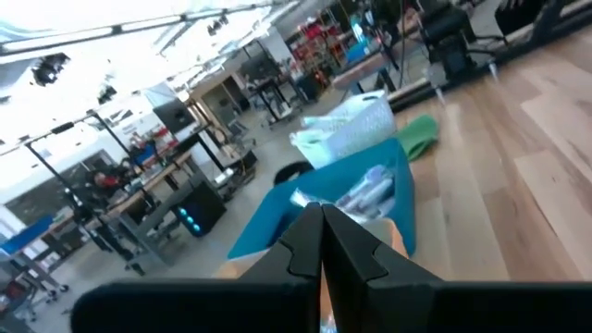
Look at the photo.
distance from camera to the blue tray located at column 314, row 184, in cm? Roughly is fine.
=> It's about 52cm away.
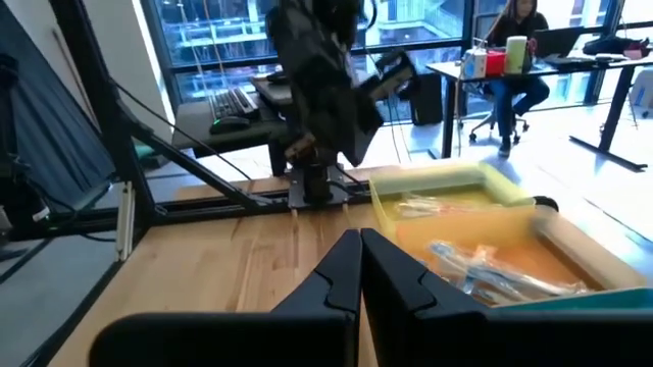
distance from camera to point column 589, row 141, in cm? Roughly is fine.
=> It's about 289cm away.
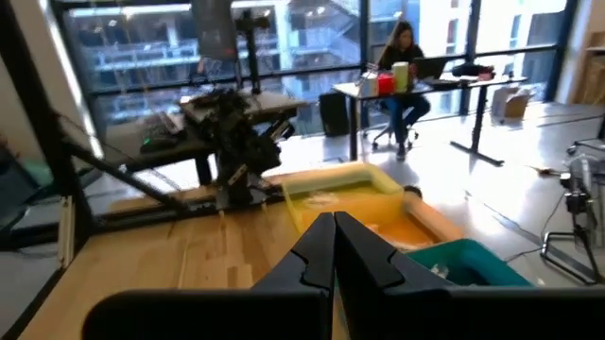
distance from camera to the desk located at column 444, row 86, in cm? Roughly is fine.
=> It's about 251cm away.
